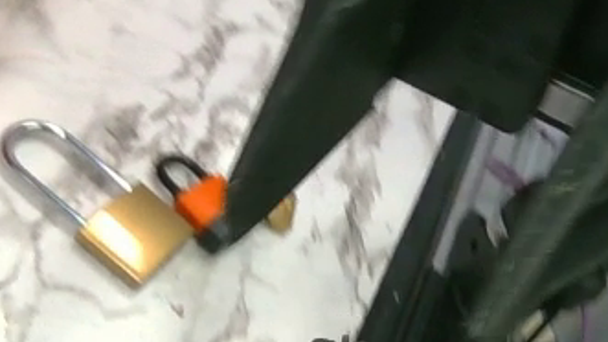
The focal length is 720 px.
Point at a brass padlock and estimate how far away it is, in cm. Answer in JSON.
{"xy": [136, 230], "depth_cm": 41.5}
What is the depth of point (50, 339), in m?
0.369
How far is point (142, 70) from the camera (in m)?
0.503
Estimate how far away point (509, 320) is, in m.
0.138
